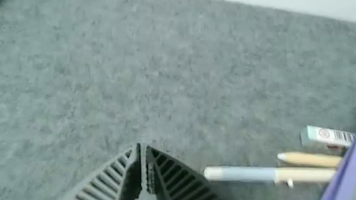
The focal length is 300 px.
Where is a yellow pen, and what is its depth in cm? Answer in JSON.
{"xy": [309, 158], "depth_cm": 28.3}
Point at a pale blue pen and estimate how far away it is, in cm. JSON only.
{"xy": [252, 174], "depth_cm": 26.4}
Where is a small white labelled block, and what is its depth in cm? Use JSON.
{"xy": [328, 136], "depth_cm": 28.9}
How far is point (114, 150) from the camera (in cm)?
27.6
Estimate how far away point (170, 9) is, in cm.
41.7
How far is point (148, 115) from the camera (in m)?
0.30
